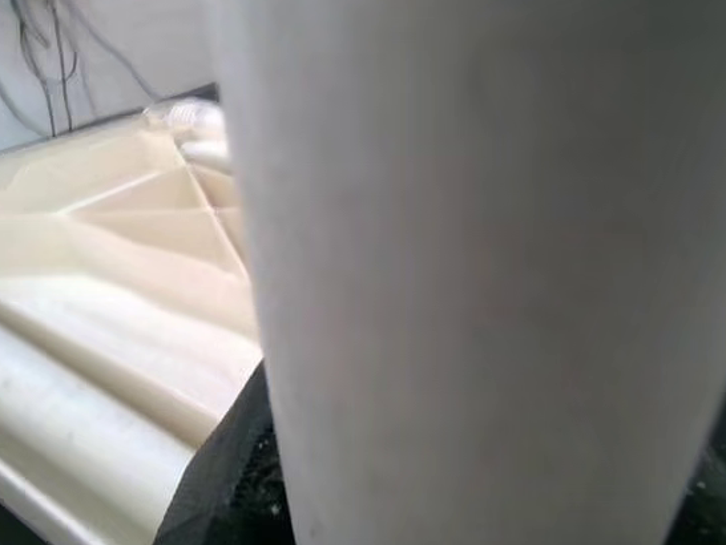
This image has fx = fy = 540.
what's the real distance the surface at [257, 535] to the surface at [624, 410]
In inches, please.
1.6 in
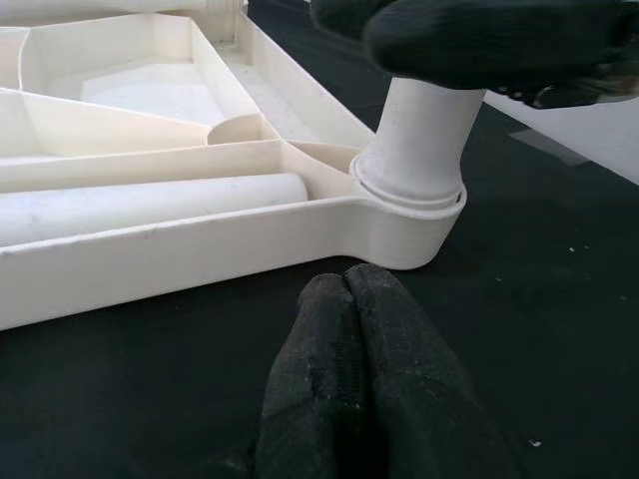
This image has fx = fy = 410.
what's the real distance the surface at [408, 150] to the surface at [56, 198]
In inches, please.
5.6 in
